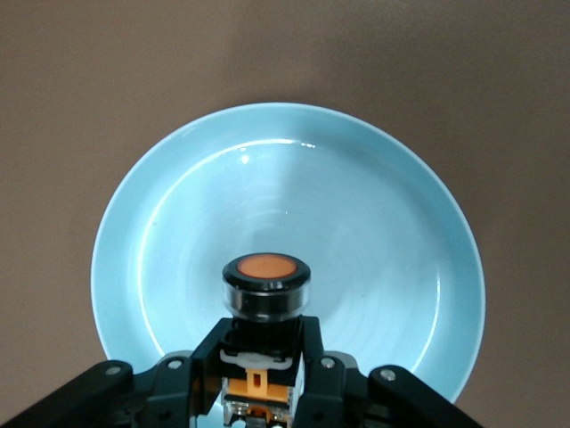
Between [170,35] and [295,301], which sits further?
[170,35]

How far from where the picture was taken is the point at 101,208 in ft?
0.61

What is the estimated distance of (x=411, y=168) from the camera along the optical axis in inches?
5.82

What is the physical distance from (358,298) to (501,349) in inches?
3.03

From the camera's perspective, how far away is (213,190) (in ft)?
0.56

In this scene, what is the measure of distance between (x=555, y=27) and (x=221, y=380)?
7.87 inches

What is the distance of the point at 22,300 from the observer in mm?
202

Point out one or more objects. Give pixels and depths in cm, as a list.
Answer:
- blue plate (356, 204): 16.1 cm
- orange switch (266, 283): 11.9 cm

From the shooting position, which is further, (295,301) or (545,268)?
(545,268)

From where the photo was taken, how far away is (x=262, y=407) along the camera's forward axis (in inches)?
5.00

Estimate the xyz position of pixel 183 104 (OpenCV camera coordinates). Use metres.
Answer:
(-0.052, -0.056, 0.171)

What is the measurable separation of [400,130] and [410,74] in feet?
0.08

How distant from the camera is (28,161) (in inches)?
7.35

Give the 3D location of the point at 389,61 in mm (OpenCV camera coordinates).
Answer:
(46, -71, 156)

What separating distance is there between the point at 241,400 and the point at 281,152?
10.5 centimetres

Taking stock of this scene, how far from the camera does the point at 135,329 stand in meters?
0.18

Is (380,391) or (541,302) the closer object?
(380,391)

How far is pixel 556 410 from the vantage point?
0.17 meters
